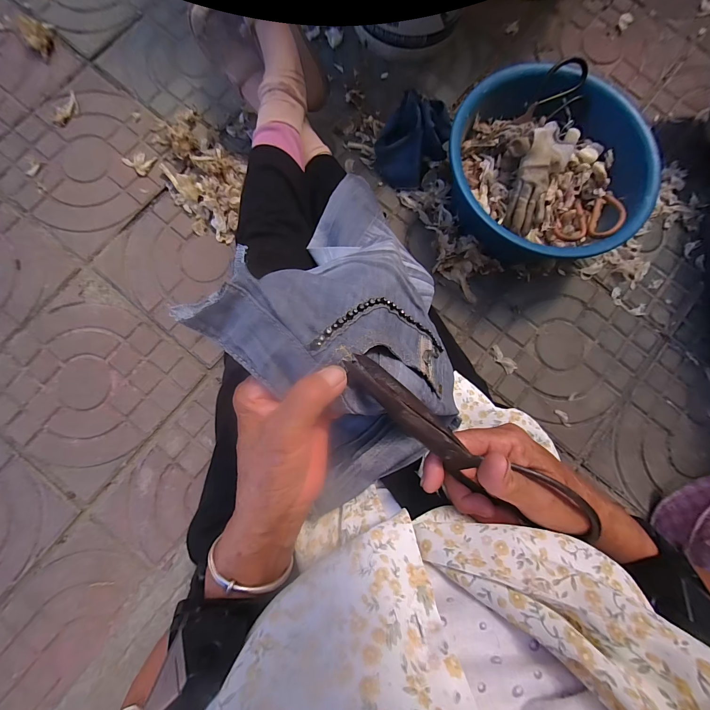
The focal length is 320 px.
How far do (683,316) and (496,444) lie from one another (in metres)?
0.66

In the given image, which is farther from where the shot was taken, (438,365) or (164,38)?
(164,38)

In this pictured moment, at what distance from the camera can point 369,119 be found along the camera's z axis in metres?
0.65

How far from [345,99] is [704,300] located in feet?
2.60

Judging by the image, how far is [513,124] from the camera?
0.55 metres

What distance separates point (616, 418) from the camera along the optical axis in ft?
1.92

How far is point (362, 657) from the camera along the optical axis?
14.1 cm

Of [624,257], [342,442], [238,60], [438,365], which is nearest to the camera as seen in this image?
[438,365]

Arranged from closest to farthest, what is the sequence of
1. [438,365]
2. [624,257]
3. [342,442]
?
[438,365]
[342,442]
[624,257]

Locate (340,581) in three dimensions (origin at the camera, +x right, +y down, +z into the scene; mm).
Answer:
(-8, 124, 178)

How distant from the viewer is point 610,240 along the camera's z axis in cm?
50.5

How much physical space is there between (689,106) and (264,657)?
1.11 meters

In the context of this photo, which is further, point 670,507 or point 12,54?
point 12,54

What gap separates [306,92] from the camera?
0.52 m

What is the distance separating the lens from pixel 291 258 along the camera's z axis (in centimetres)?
44.2

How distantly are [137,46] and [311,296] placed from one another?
843 millimetres

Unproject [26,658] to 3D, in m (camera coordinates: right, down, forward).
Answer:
(-0.532, 0.492, 0.525)

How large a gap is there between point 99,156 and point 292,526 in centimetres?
79.7

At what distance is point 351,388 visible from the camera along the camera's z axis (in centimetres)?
21.4

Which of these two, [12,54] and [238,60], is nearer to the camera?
[238,60]

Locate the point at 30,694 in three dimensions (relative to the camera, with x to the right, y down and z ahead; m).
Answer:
(-0.525, 0.549, 0.523)

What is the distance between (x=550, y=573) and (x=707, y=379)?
0.68 m

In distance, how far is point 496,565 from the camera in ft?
0.63
